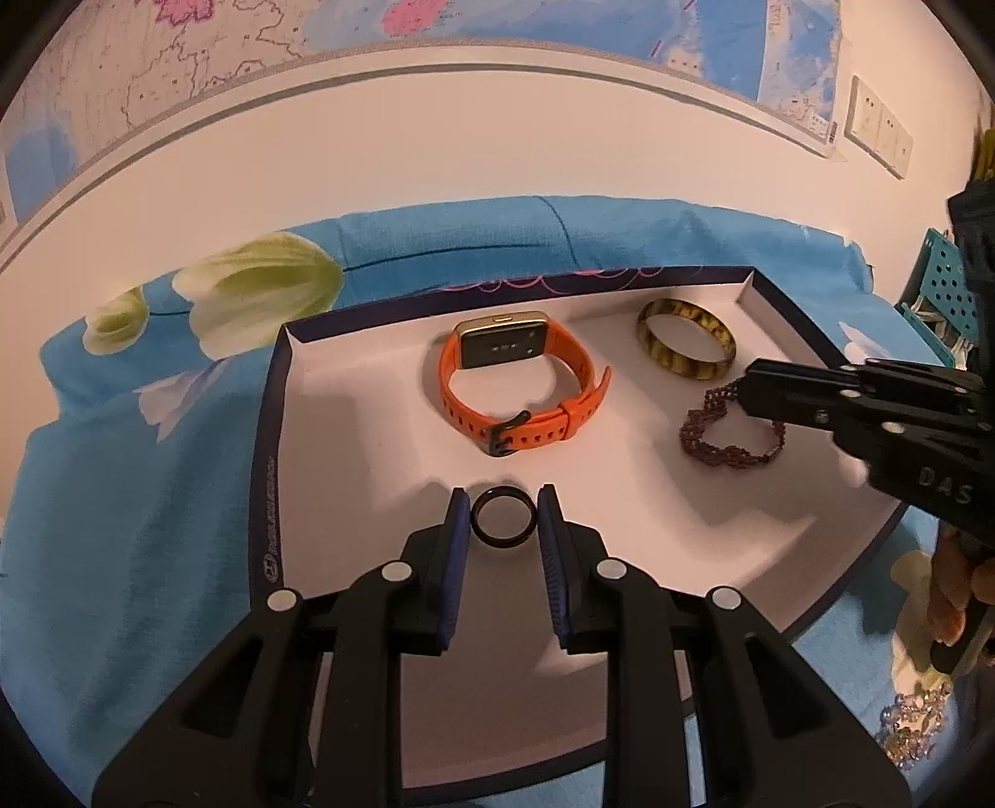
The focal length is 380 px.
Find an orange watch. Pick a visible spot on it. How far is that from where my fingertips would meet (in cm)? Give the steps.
Where the fingertips would meet: pixel (499, 500), depth ≈ 13.1 cm
Orange watch: pixel (523, 335), depth ≈ 17.1 cm
Forward = object depth - fingertip depth = 17.1 - 13.1 = 4.0 cm
Right of the fingertips ≈ 1.0 cm
Down from the fingertips ≈ -6.4 cm
Total distance = √(forward² + right² + down²) = √(4.0² + 1.0² + (-6.4)²) = 7.6 cm
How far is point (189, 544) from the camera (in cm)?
10.9
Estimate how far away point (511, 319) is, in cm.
16.7
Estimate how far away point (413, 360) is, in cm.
17.7
